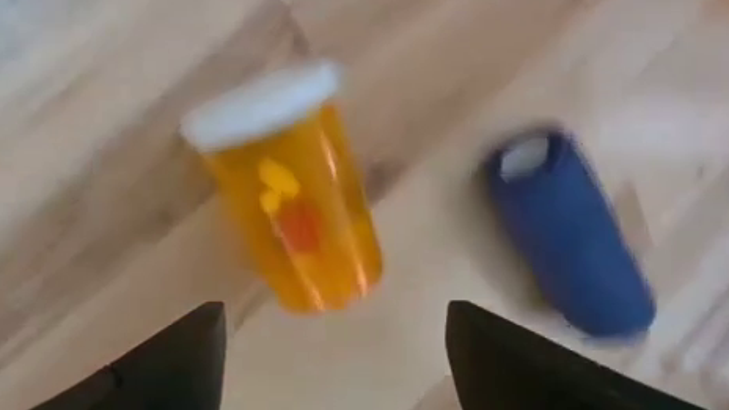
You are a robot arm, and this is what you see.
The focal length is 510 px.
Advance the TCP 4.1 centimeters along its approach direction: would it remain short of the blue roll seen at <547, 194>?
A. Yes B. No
A
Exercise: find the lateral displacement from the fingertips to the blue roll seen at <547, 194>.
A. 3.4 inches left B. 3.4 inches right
B
